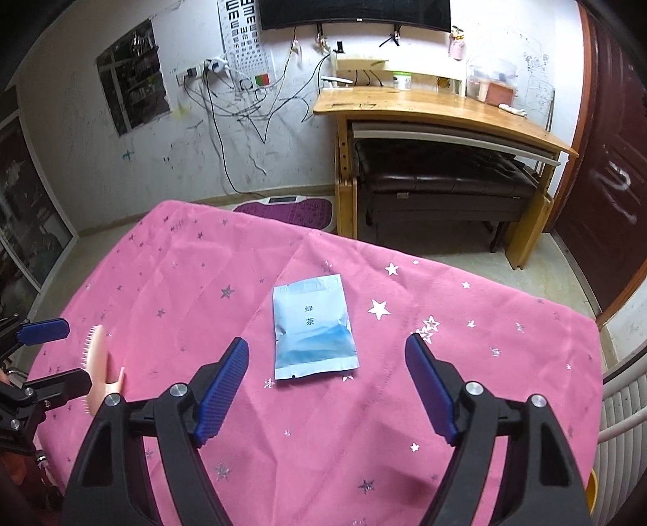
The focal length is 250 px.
What's the z-distance of the point at (531, 280) from the camera (centimetres)?
Answer: Approximately 103.2 cm.
What's the z-distance of the point at (152, 372) from the camera (centimetres)?
Answer: Approximately 14.7 cm.
What's the z-distance of the point at (293, 91) from the camera (centimetres)?
Answer: Approximately 106.8 cm.
What's the z-distance of the point at (184, 123) from the camera (centimetres)?
Answer: Approximately 117.6 cm.
What's the z-distance of the point at (371, 108) from the camera (centimetres)?
Answer: Approximately 61.5 cm.
What's the z-distance of the point at (206, 289) from the camera (centimetres)?
Answer: Approximately 19.6 cm.
Where along the depth axis is the point at (155, 306), counting from the camera (centimetres)?
Answer: Maybe 18.9 cm.
Taking depth into account, what's the distance between the point at (155, 306) and the point at (152, 372) (centimetres)?
Answer: Somewhere around 6.7 cm.
